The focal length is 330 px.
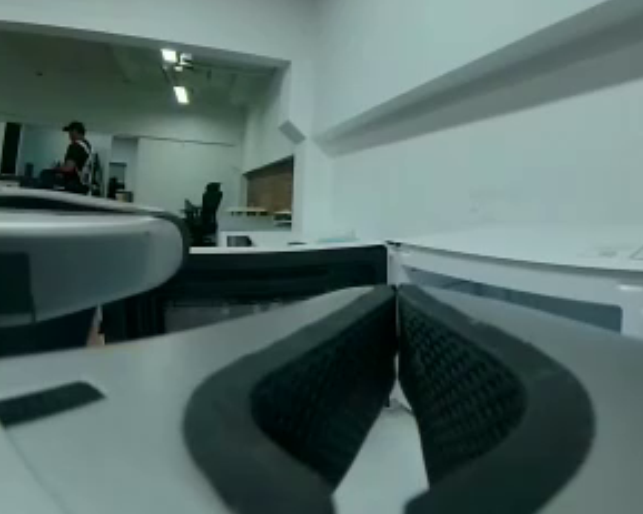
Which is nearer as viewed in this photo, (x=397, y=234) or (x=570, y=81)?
(x=570, y=81)

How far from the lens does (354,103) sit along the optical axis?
1.574 metres

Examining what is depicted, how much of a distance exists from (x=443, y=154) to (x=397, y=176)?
35.6 cm

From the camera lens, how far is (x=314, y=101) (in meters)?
2.187

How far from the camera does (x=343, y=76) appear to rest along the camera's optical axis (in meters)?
1.684

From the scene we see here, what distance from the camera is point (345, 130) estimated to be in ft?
6.227

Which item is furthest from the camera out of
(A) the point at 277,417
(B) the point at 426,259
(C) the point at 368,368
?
(B) the point at 426,259

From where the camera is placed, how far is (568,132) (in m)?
0.671

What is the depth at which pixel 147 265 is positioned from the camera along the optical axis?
4.65 inches

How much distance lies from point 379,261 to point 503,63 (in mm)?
782

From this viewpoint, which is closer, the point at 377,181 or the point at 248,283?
the point at 248,283

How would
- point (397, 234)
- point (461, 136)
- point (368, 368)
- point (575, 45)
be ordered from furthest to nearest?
1. point (397, 234)
2. point (461, 136)
3. point (575, 45)
4. point (368, 368)

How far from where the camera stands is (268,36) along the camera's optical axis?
2148 millimetres

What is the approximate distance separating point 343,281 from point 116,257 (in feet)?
1.059

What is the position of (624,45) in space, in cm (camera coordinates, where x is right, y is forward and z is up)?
(68.3, 45.7, 42.8)

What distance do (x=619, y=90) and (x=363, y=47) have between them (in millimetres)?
1250

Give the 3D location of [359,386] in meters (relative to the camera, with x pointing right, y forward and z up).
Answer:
(0.010, 0.100, -0.037)

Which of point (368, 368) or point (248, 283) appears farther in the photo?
point (248, 283)

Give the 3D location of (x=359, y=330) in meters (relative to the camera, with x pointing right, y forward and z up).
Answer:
(0.010, 0.098, -0.020)

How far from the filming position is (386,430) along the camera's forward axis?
1.437 feet

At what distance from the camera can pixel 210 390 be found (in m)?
0.066

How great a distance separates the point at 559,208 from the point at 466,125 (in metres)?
0.458
